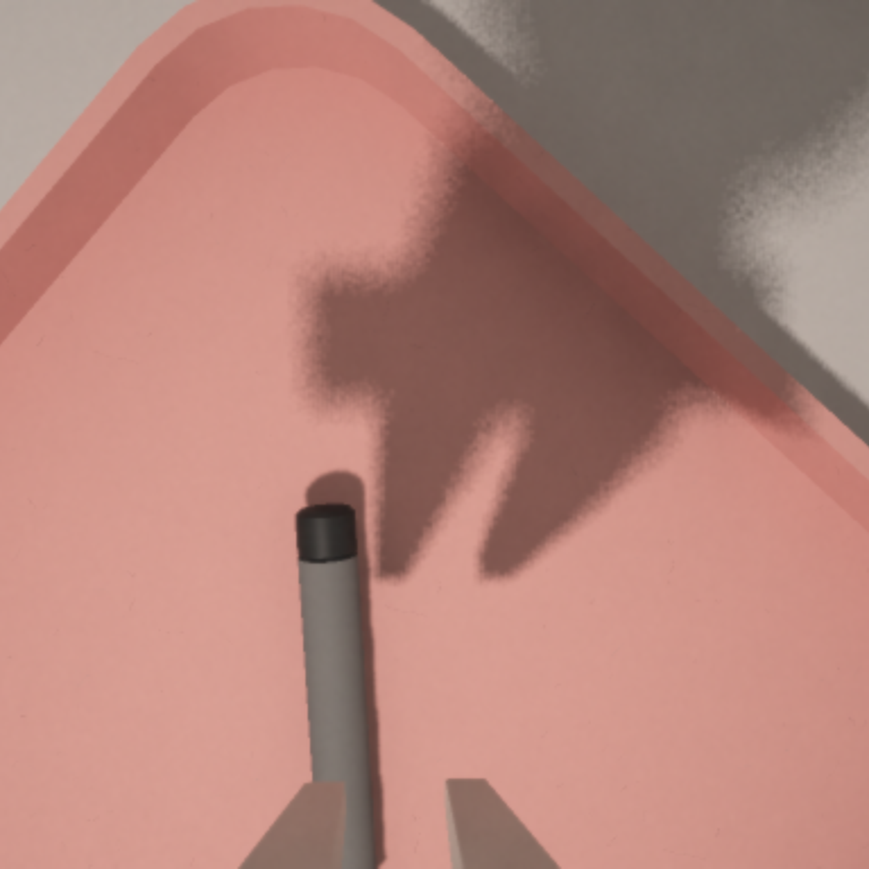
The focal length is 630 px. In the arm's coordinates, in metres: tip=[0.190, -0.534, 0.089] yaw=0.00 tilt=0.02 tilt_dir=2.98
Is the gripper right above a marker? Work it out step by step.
Marker: pixel (336, 668)
Going straight down, the gripper lands at: (397, 677)
Gap right in the picture: about -0.013 m
Gap up in the picture: about 0.008 m
Picture right, in the arm's axes = (cos(yaw), sin(yaw)) = (cos(0.00), sin(0.00)) = (1.000, 0.000)
Picture up, in the arm's axes = (-sin(yaw), cos(yaw)) = (0.000, 1.000)
Move = gap right * picture right + gap up * picture up = -0.013 * (1.000, 0.000) + 0.008 * (0.000, 1.000) = (-0.013, 0.008) m
Target = tip + move = (0.190, -0.534) + (-0.013, 0.008) = (0.177, -0.526) m
Distance to move = sqrt((-0.013)^2 + 0.008^2) = 0.015 m
Lined up (within 0.02 m)? 0.015 < 0.02, so yes
